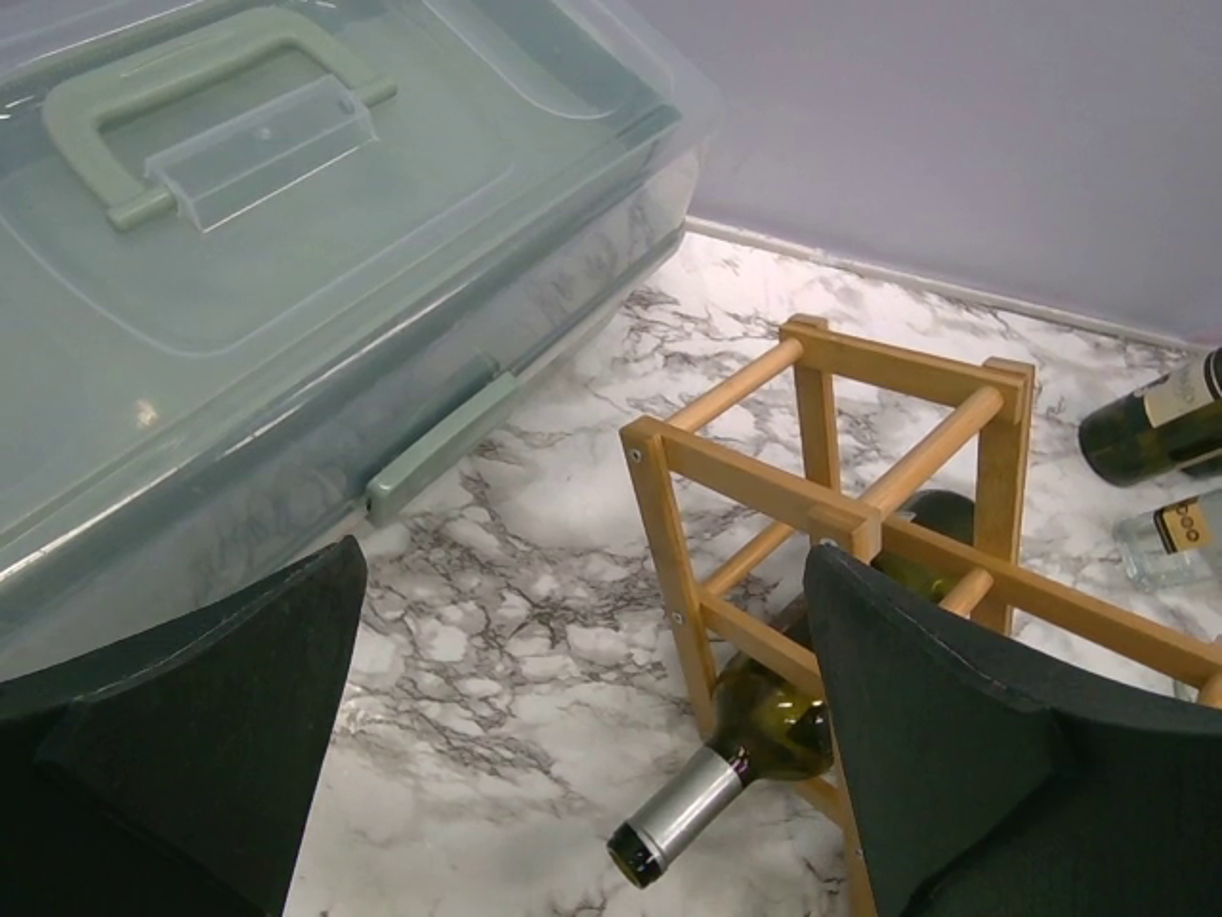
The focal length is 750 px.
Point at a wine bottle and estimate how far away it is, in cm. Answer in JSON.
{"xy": [1165, 428], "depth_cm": 58.9}
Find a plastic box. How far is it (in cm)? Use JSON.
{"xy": [308, 230], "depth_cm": 27.0}
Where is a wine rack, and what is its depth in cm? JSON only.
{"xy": [990, 396], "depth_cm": 31.1}
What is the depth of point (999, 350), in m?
0.672
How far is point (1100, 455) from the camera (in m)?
0.642
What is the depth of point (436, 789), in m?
0.408
